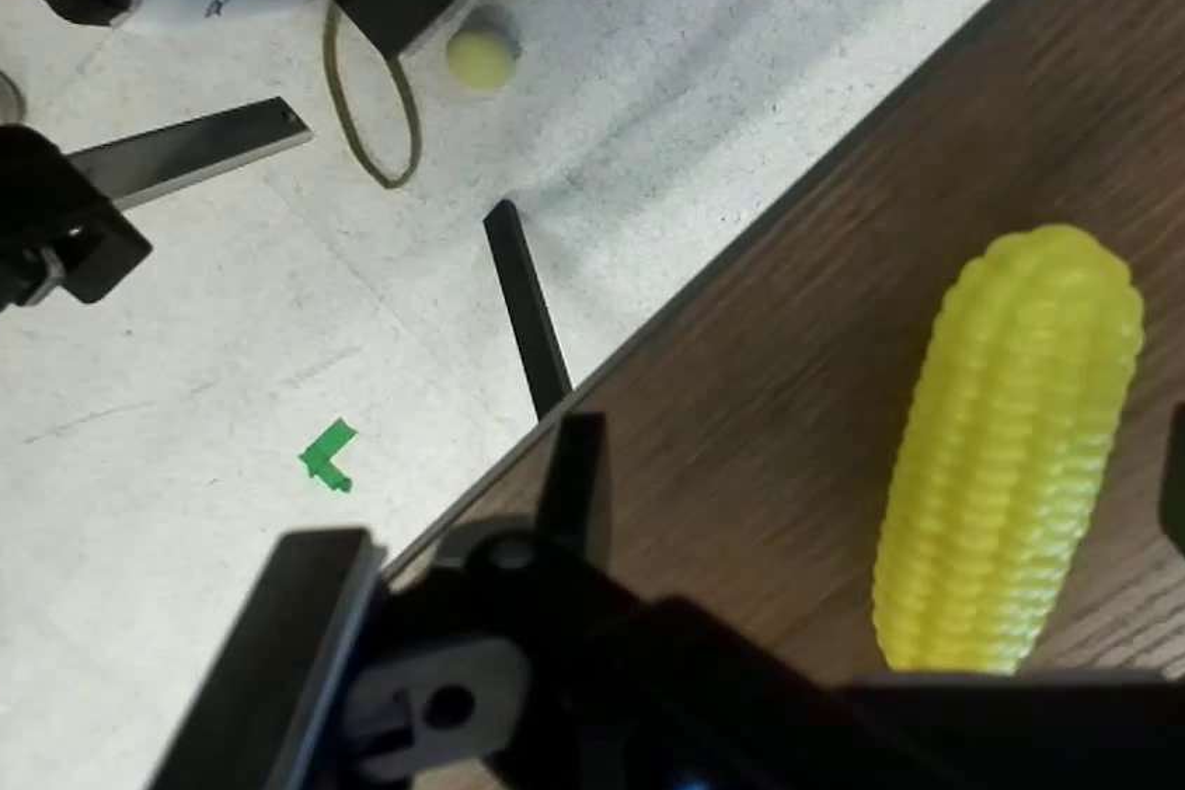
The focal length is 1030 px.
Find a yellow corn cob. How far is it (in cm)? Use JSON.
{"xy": [1038, 323], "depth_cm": 17.0}
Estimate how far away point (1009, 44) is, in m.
0.20
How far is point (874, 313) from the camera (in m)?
0.21
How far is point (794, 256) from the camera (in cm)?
21.2
